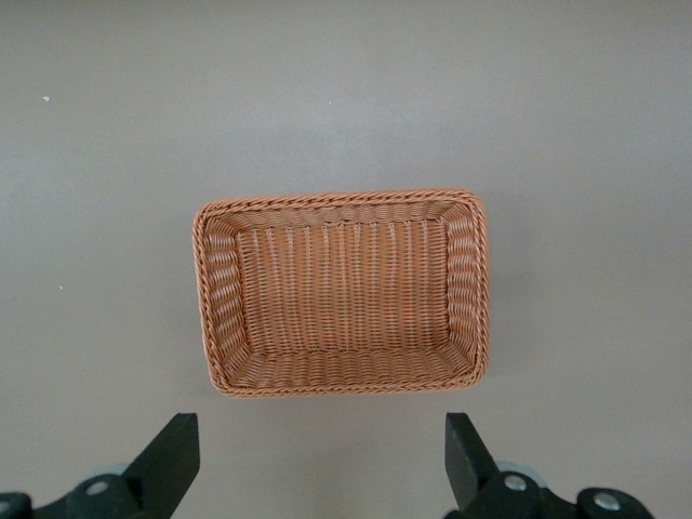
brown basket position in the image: (335, 201)
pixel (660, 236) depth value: 54 centimetres
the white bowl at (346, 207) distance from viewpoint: Not found
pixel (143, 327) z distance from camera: 56 centimetres
